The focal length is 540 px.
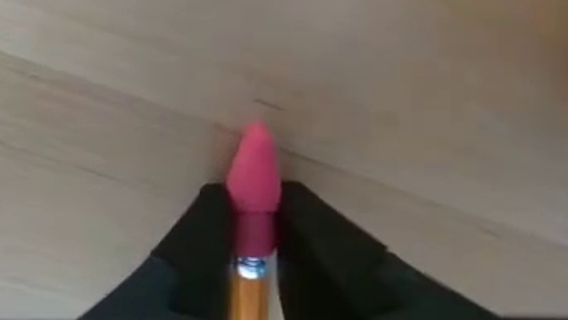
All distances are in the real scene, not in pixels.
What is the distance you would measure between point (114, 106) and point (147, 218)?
0.024 meters

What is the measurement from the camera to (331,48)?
0.096m

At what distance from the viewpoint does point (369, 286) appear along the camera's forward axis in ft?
0.229

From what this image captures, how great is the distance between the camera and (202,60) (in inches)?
3.70

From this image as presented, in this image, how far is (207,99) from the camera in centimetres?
9.7

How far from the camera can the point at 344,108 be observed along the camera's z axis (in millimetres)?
101

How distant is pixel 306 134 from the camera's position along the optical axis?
0.334 ft

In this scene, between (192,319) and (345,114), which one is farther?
(345,114)

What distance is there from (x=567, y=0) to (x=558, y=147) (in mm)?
28

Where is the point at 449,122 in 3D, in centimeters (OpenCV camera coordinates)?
(3.0, -0.7, 10.4)

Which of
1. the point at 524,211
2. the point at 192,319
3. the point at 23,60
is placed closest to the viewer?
the point at 192,319

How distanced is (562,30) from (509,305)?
2.29 inches

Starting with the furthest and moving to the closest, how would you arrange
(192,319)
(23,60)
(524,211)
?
(524,211) > (23,60) > (192,319)

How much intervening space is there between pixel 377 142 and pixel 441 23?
24 millimetres

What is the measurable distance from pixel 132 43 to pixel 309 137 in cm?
3.7

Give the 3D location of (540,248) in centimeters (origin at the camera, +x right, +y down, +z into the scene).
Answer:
(5.1, 1.7, 11.7)

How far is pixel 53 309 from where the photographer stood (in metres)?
0.109

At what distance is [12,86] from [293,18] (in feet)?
0.171

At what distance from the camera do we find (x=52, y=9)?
87mm

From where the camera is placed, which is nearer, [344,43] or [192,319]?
[192,319]

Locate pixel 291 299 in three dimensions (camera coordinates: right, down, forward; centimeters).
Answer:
(0.1, 2.5, 9.9)

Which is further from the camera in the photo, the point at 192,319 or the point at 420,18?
the point at 420,18

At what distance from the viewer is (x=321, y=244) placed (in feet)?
0.270
